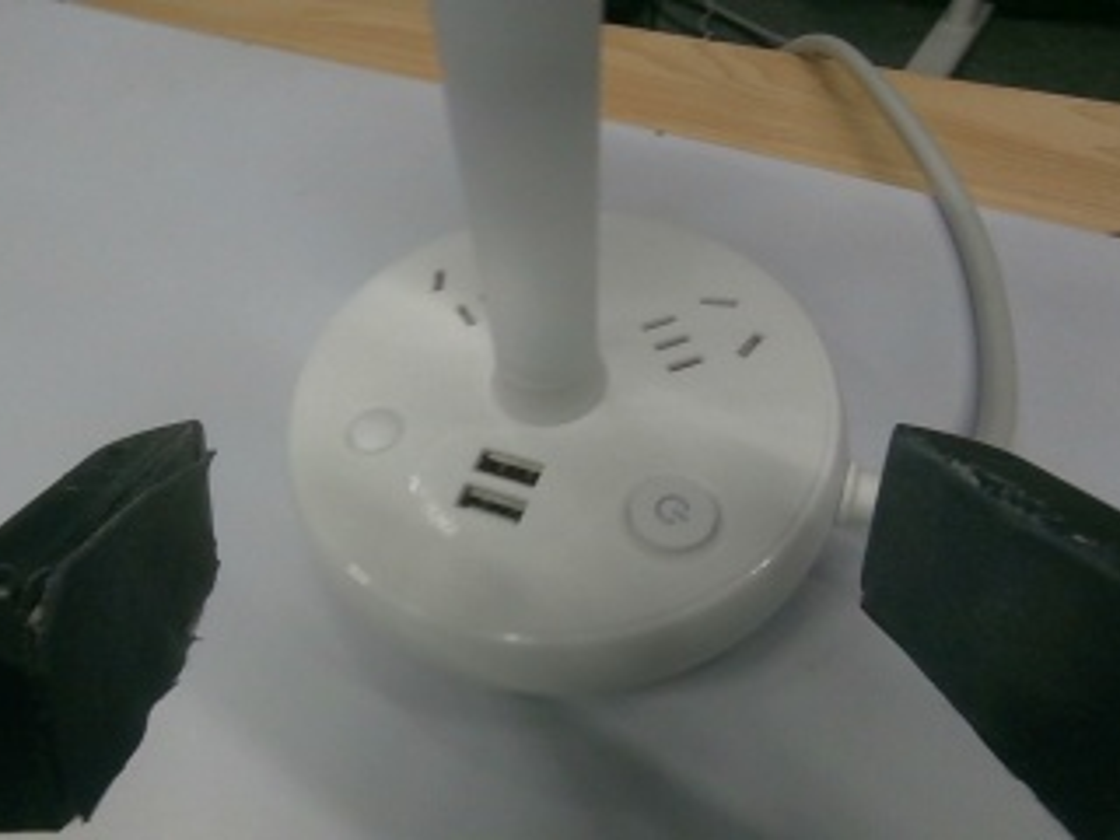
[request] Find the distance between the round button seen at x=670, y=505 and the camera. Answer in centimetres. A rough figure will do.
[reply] ~14 centimetres
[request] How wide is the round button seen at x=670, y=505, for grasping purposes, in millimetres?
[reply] ~15 millimetres
